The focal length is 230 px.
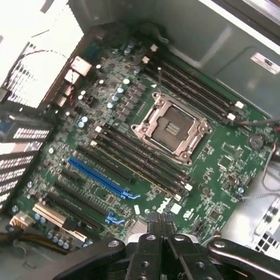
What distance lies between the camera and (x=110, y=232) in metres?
0.338

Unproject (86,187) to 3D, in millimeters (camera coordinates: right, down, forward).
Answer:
(-78, 69, 337)

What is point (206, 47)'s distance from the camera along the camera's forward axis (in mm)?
274

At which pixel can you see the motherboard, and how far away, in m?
(221, 169), 0.337 m

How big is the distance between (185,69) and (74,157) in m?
0.205

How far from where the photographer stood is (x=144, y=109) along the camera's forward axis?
0.336 m

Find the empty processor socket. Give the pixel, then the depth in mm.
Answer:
(172, 129), 336 mm

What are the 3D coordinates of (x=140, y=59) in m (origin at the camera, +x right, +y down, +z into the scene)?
(0.001, -0.116, 0.332)

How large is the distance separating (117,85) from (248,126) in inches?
8.01

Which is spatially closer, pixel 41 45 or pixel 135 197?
pixel 41 45

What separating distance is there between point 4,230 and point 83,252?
28.7cm

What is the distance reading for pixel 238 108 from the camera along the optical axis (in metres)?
0.323

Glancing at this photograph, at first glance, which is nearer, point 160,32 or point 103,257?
point 103,257

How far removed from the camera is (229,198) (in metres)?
0.337

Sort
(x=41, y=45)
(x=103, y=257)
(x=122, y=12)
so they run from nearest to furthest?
(x=103, y=257) < (x=41, y=45) < (x=122, y=12)

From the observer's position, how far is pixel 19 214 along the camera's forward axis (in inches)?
12.89

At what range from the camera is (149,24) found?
0.305m

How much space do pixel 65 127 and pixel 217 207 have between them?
0.254 metres

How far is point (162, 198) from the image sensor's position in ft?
1.107
